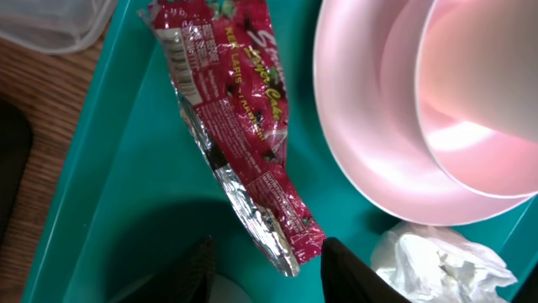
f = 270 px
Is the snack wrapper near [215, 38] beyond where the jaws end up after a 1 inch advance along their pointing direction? Yes
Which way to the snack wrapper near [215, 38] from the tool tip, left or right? left
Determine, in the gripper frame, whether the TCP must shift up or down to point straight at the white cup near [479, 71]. up
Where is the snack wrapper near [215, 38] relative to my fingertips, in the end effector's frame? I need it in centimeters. left by 2, up by 6 and forward by 6
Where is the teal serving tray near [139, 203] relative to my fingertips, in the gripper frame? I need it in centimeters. left by 7, down by 2 and forward by 5
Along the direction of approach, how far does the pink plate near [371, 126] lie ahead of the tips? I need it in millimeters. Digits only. 74
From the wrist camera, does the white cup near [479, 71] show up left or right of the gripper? right
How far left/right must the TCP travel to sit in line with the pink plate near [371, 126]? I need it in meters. right by 0.06
